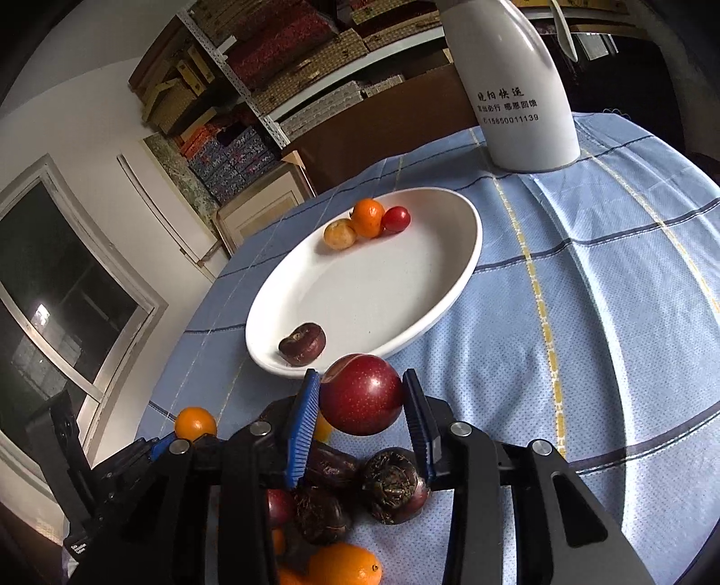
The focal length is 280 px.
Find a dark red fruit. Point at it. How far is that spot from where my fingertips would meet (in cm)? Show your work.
Where the fingertips would meet: pixel (364, 382), depth ~ 12.9 cm
Dark red fruit: pixel (361, 395), depth ~ 11.0 cm
Ahead = object depth - fingertip depth = 11.0 - 12.9 = -1.9 cm
Right of the fingertips ~ -0.1 cm
Down from the fingertips ~ 0.0 cm
Straight-line distance = sqrt(ahead**2 + right**2 + down**2) = sqrt((-1.9)**2 + (-0.1)**2 + 0.0**2) = 1.9 cm
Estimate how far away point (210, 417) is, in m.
0.193
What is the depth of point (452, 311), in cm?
20.4
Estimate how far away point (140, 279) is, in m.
1.031
